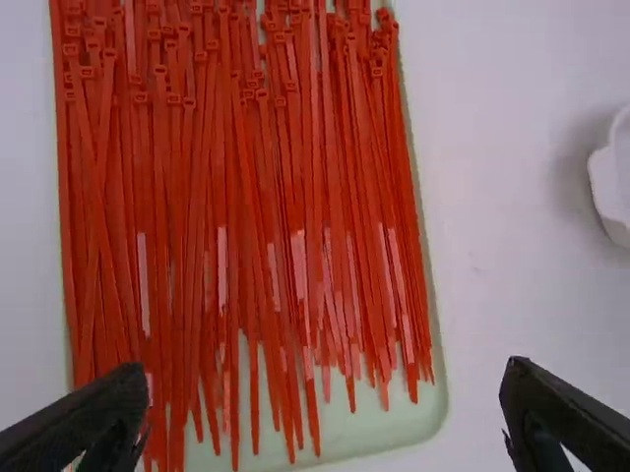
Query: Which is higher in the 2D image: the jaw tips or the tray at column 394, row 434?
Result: The jaw tips.
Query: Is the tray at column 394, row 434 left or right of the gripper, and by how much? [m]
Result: 0.053 m right.
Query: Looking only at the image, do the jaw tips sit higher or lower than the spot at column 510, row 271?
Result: Lower.
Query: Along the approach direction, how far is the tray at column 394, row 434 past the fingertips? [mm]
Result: 126 mm.
